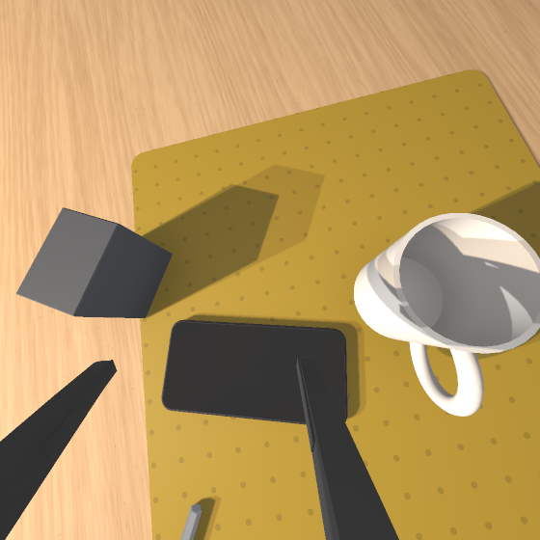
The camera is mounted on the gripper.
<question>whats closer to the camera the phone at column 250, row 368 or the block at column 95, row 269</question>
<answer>It's the block.</answer>
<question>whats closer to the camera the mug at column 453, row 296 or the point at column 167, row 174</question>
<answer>It's the mug at column 453, row 296.</answer>
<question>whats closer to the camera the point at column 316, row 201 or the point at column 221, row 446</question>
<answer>It's the point at column 221, row 446.</answer>
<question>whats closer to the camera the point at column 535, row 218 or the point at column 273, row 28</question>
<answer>It's the point at column 535, row 218.</answer>
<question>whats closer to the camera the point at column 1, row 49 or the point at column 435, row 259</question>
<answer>It's the point at column 435, row 259.</answer>
